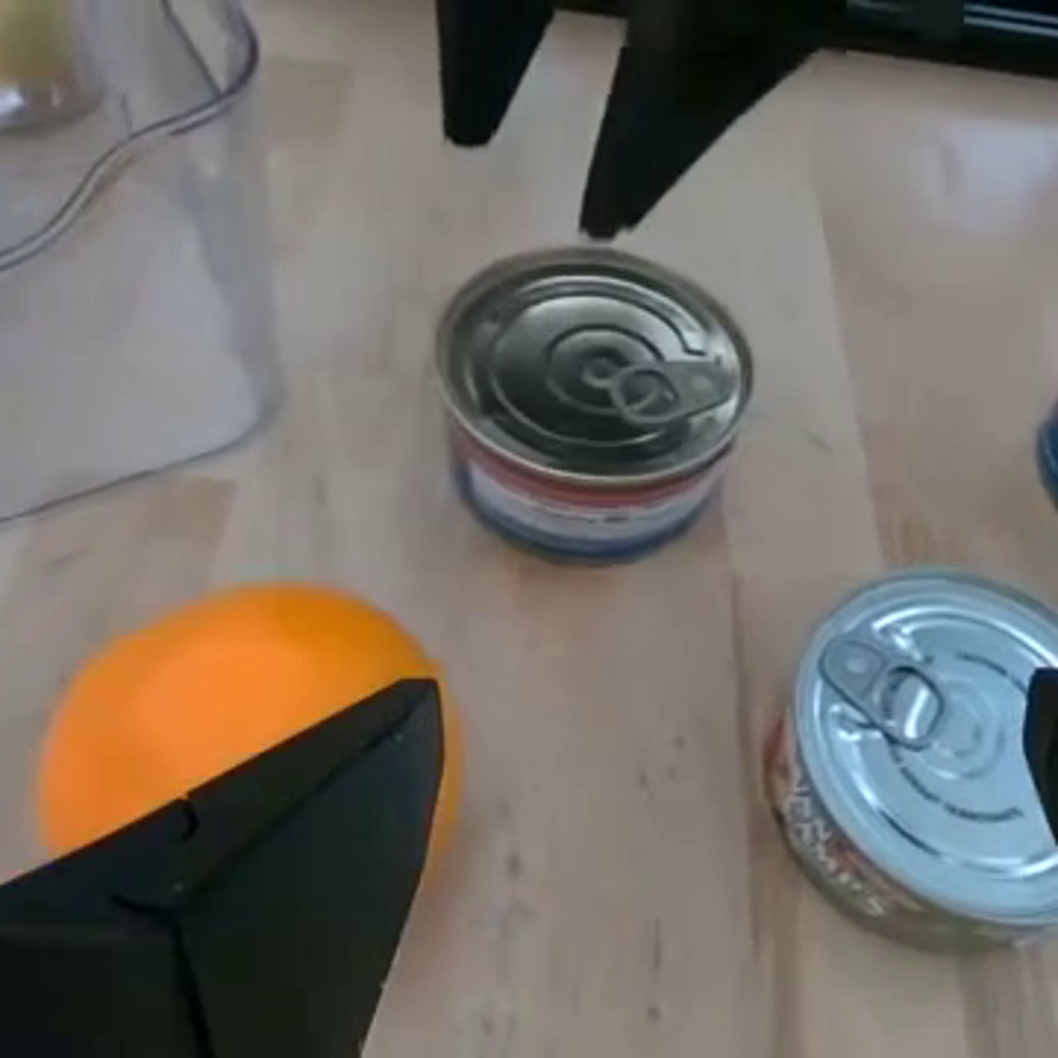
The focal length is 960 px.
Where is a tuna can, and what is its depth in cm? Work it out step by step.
Pixel: (592, 351)
Opposite edges: (445, 404), (747, 404)
Size in the image = 747 - 445 = 302 px
Physical size: about 7.8 cm
Depth = focal length * physical size / size in the image = 960 * 7.8 / 302 = 24.8 cm
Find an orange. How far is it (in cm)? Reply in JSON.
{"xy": [245, 665], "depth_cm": 16.7}
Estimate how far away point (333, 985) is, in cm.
7.9
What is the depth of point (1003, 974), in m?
0.218
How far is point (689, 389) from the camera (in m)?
0.252
